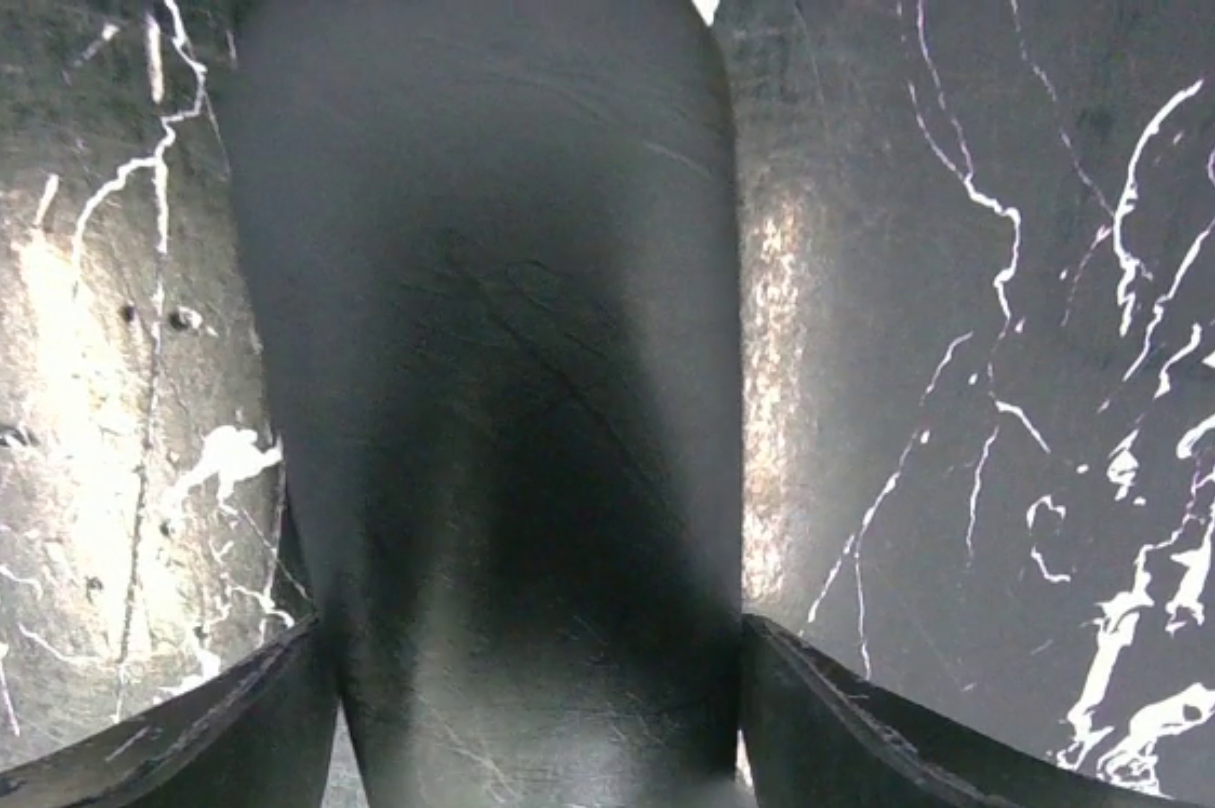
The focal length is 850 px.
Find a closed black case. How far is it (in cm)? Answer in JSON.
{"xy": [496, 392], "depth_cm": 11.6}
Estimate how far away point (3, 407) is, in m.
0.127
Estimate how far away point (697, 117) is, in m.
0.115
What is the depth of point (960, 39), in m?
0.127
